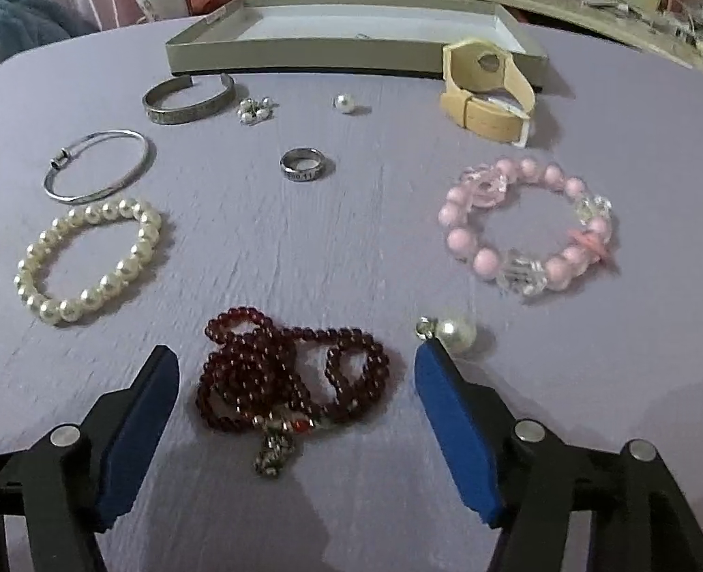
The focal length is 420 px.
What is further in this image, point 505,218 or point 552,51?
point 552,51

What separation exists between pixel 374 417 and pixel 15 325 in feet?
0.48

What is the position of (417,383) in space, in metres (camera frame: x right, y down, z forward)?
(0.020, 0.029, 0.121)

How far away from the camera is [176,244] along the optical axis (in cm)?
16.4

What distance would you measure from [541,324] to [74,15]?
4.597ft

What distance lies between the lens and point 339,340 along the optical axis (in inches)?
5.26

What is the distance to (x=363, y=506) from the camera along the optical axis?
0.10 metres

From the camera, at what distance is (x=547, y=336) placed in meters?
0.14

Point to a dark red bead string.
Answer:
(291,379)

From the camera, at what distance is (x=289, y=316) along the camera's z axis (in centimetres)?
14.3

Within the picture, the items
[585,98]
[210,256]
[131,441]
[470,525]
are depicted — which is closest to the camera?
[131,441]

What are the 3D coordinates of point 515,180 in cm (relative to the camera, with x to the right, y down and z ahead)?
(8.1, -4.9, 18.9)

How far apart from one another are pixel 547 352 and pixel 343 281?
0.08m

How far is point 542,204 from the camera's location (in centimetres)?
18.1

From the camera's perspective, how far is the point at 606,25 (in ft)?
1.80

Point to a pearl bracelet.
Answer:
(86,259)

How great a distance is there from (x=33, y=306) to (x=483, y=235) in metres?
0.19

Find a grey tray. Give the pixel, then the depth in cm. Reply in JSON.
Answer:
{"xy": [353, 54], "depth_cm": 26.5}

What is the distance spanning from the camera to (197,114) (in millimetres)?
234

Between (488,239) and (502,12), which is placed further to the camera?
(502,12)
